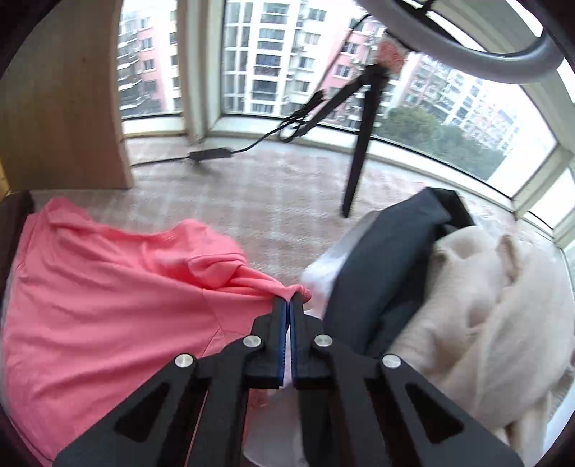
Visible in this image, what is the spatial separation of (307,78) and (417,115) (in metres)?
0.178

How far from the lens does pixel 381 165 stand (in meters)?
0.221

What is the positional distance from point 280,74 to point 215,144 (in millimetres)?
158

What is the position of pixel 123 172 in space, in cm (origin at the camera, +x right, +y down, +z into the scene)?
(-20.5, -8.3, 21.1)

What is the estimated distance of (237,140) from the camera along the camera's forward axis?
0.782 feet

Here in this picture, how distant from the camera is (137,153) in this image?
24.4 cm

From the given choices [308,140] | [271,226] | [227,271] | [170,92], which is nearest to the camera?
[227,271]

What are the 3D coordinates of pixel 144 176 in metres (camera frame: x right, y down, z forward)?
(-0.178, -0.078, 0.227)

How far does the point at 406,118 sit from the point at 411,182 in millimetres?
132

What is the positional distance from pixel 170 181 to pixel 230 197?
0.266ft

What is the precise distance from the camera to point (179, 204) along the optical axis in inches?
8.23

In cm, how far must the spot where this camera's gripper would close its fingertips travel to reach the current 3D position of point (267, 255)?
6.5

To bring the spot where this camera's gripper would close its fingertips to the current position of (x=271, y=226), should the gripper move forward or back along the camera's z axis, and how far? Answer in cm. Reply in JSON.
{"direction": "forward", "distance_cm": 6.8}

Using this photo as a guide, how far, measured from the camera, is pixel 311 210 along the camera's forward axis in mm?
202

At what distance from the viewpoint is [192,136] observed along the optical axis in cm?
24.7

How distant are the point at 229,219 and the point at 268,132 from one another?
0.396 ft

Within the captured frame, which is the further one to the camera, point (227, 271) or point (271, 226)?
point (271, 226)

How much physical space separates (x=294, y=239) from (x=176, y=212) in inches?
4.84

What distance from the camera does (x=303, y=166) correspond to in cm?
22.1

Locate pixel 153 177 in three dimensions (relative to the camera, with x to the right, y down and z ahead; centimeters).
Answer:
(-16.2, -7.5, 22.5)

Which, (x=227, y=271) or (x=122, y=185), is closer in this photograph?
(x=227, y=271)

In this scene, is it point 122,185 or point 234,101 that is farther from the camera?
point 234,101

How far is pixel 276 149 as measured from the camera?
230 mm

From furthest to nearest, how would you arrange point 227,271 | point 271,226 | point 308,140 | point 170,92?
point 170,92 → point 308,140 → point 271,226 → point 227,271

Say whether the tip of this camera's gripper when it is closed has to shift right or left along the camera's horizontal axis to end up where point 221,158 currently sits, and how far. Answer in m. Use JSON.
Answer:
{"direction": "left", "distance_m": 0.075}

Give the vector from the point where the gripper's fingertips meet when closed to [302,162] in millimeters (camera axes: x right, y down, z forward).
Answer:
(15, -117, 93)

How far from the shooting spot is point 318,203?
0.204 metres
